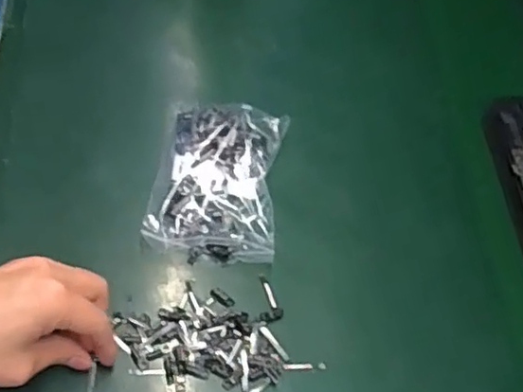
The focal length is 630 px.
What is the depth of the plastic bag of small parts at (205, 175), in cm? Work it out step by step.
Edges: (223, 105), (223, 263)
Physical size ~ 12.2 cm
Apparent size = 263 - 105 = 158 px
Distance from the camera = focal length * physical size / apparent size = 630 * 12.2 / 158 = 48.6 cm
